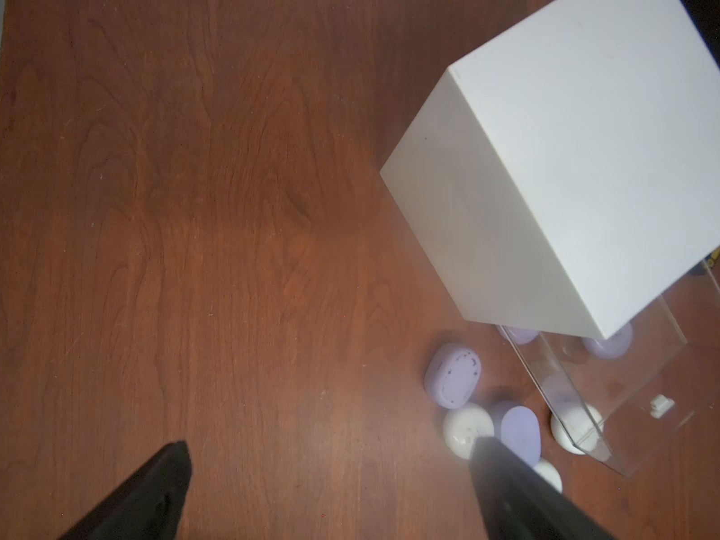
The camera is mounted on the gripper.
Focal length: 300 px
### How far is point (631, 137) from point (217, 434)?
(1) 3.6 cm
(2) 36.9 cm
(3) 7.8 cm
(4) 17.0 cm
2

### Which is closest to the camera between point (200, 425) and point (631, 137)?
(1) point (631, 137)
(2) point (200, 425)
1

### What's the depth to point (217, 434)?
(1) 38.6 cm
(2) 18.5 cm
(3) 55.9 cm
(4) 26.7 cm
4

